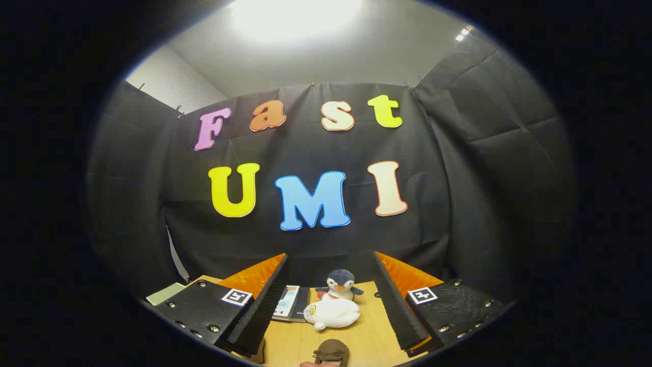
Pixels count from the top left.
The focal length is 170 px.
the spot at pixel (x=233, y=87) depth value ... 149 cm
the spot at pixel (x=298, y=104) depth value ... 81 cm
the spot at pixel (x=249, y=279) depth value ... 9 cm
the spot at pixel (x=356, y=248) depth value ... 74 cm
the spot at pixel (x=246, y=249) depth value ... 73 cm
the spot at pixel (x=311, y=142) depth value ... 79 cm
